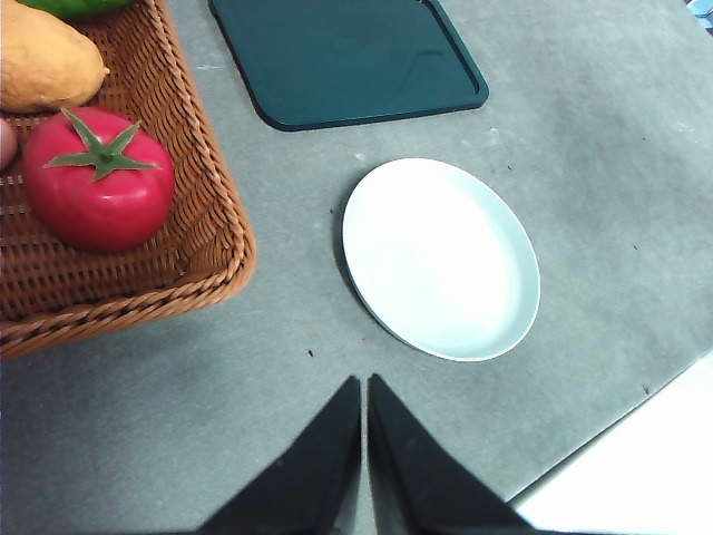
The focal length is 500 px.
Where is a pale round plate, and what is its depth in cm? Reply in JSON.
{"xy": [439, 259], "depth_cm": 43.8}
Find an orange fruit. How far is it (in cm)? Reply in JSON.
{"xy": [45, 62], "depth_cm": 30.5}
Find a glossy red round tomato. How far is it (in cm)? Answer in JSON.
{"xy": [99, 180], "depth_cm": 27.0}
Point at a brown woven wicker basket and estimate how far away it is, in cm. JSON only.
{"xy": [211, 241], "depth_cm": 32.2}
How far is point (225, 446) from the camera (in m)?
0.31
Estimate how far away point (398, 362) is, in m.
0.39
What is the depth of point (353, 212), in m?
0.41
